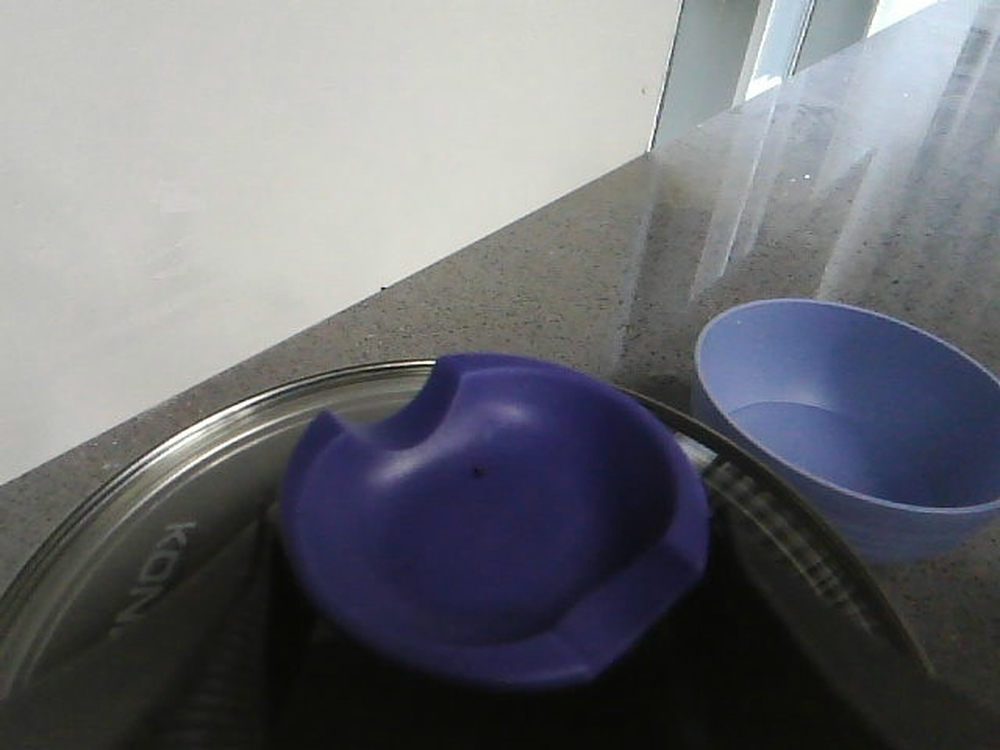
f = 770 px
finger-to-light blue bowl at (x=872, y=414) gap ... 345 millimeters
